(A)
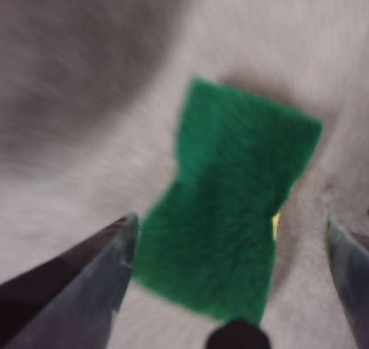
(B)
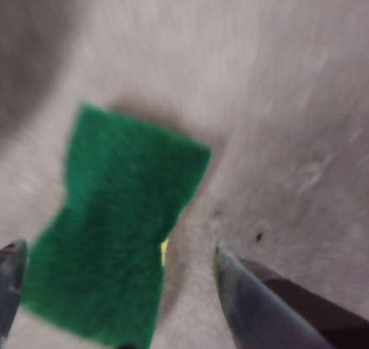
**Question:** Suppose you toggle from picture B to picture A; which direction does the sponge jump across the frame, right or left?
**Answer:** Right.

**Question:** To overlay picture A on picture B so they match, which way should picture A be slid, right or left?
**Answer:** Left.

